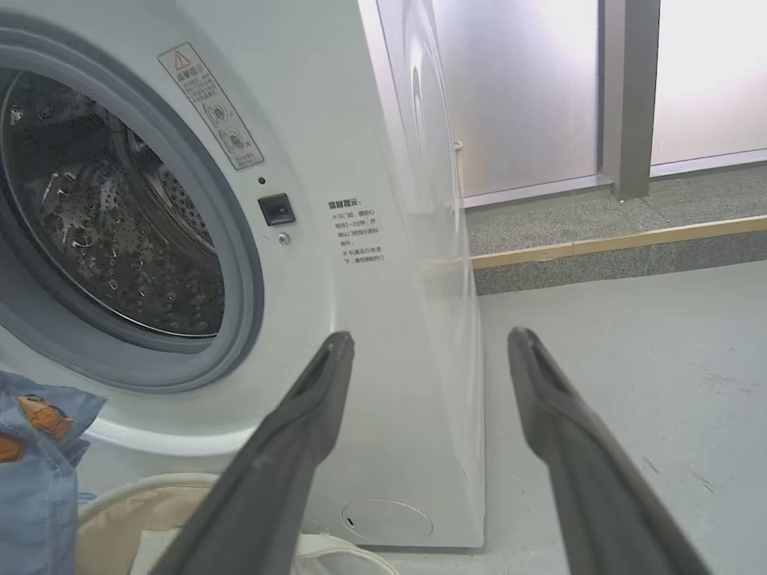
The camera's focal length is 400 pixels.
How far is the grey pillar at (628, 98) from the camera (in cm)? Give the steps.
Physical size ≈ 12.7 cm
Edge pixels: (599, 98), (654, 99)
Apparent size = √((654 - 599)² + (99 - 98)²) = 55 px
Distance from the camera = focal length × physical size / apparent size = 400 × 12.7 / 55 = 92.4 cm
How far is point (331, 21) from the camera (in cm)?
21.0
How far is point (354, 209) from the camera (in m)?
0.262
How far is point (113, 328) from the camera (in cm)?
43.8
